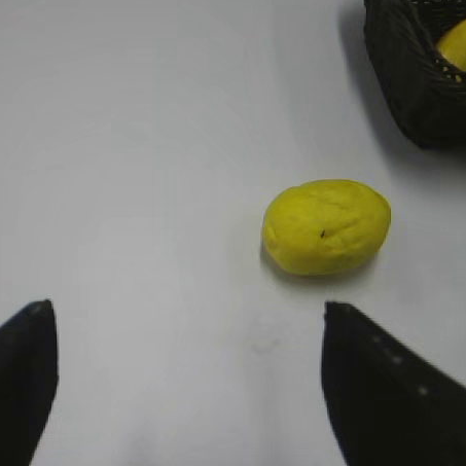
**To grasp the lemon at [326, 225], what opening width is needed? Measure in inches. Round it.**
about 3 inches

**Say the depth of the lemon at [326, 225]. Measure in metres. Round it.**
about 0.31 metres

